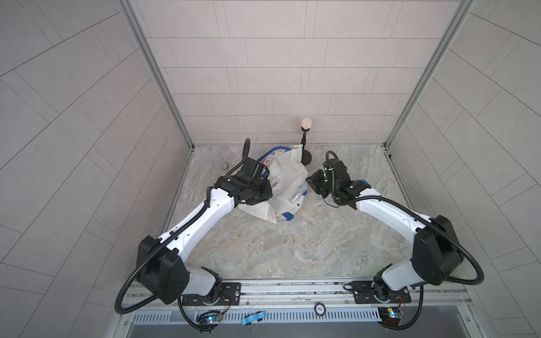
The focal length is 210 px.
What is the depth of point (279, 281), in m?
0.771
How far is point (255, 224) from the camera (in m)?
0.913
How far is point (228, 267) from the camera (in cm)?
80.1
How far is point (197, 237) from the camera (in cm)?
46.4
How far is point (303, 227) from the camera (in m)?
0.908
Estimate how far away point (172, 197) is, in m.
1.045
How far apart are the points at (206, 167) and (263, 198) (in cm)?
53.7
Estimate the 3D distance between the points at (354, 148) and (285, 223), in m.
0.614
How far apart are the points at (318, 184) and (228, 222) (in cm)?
43.9
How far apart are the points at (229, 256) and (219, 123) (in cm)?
68.6
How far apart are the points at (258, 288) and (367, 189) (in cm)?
53.5
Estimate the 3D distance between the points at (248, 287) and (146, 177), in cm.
60.1
